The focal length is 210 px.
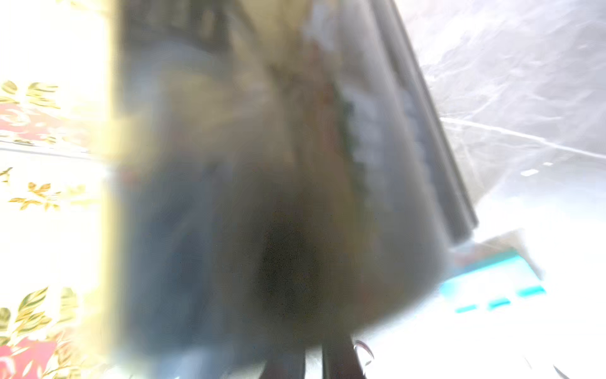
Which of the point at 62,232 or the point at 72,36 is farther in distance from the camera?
the point at 62,232

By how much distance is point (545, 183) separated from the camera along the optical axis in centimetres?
13.2

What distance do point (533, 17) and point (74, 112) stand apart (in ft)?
2.379

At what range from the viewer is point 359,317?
11.1cm

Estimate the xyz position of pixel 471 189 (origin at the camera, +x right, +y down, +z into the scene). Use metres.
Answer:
(0.118, -0.001, 0.155)

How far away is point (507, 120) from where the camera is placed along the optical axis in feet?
0.474

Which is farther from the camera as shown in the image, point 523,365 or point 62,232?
point 62,232

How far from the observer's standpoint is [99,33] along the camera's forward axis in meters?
0.343

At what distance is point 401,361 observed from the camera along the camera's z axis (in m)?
0.178

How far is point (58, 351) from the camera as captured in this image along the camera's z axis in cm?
46.4

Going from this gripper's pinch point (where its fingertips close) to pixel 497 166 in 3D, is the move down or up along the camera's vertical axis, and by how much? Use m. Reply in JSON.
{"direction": "up", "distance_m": 0.066}

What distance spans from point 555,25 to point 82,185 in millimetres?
884

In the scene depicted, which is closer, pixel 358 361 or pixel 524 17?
pixel 358 361

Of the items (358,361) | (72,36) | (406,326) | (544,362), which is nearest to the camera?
(358,361)

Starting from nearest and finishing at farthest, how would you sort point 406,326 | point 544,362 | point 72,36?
point 544,362
point 406,326
point 72,36

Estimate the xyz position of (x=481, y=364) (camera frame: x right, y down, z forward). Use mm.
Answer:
(119, 112, 146)

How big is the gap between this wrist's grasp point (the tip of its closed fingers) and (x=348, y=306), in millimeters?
21

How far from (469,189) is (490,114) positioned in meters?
0.051

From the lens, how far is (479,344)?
0.484 feet

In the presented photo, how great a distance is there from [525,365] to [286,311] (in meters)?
0.153

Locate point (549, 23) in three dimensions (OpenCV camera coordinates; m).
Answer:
(0.152, -0.099, 0.134)

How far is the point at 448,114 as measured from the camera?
16.6cm

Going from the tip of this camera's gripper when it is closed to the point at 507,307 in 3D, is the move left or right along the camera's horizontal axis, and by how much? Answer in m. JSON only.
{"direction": "right", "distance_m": 0.129}

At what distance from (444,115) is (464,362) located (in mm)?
171

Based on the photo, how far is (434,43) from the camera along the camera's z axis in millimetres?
175

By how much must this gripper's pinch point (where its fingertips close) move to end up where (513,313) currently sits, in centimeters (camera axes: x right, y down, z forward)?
(13.1, 2.4, 4.2)

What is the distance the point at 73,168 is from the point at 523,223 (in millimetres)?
886
